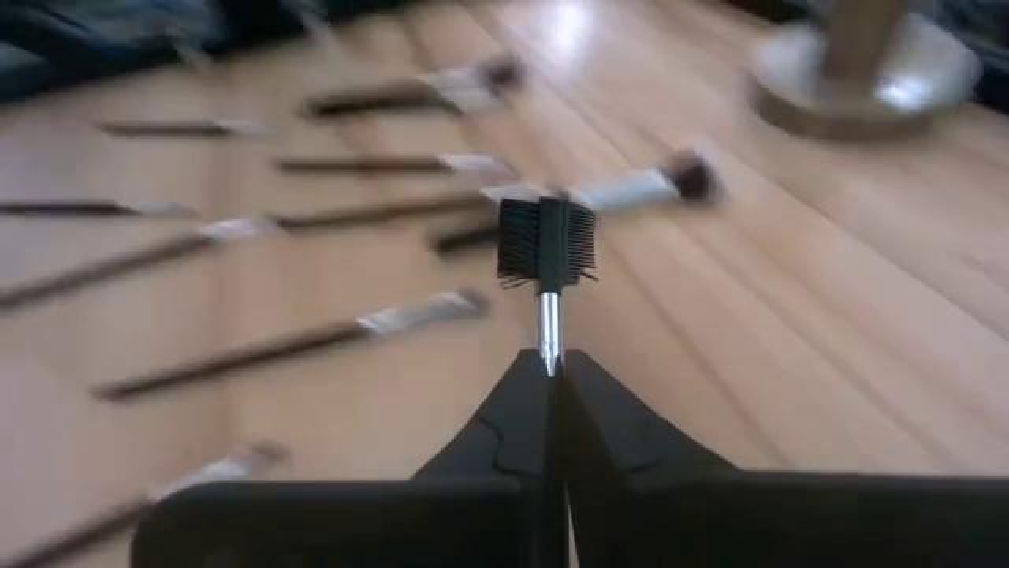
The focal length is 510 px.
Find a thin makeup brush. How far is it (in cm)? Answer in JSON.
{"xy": [461, 305], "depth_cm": 20.9}
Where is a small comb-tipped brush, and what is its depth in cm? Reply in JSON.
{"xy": [547, 226], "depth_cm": 11.5}
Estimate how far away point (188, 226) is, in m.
0.269
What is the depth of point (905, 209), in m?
0.220
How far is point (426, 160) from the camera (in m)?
0.289
